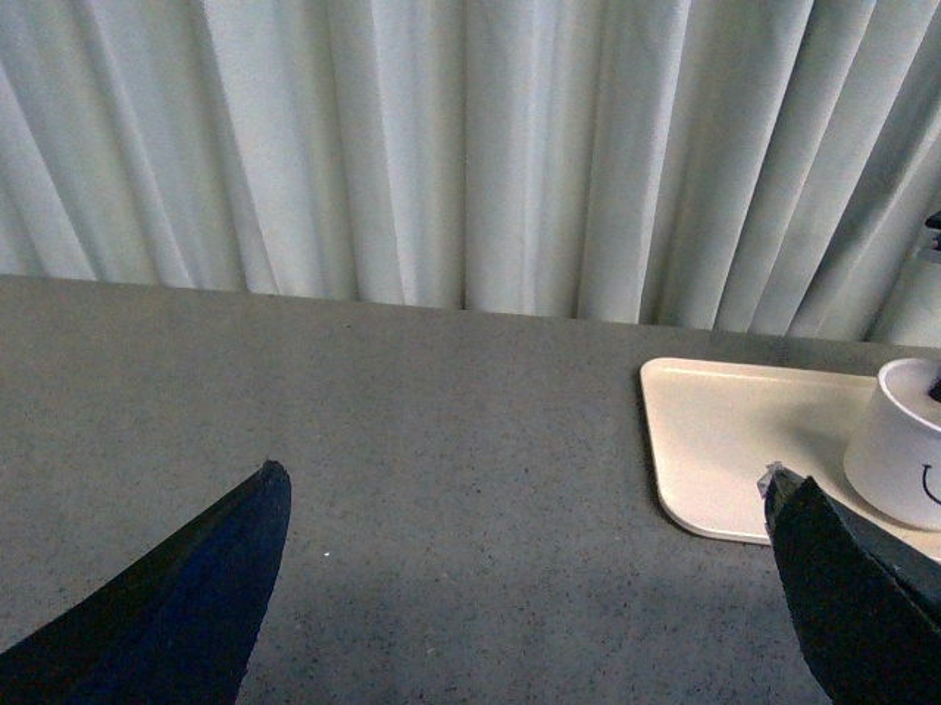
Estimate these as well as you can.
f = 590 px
Relative to the camera, the plate at (719, 441) sits at a depth of 49.3 centimeters.
With respect to the gripper tips, the lateral displacement of the mug at (899, 463) is 27.1 centimeters right.
In this image, the plate at (719, 441) sits on the gripper's right.
The approach-axis offset between the TCP and the mug at (899, 463) is 21.7 centimeters.
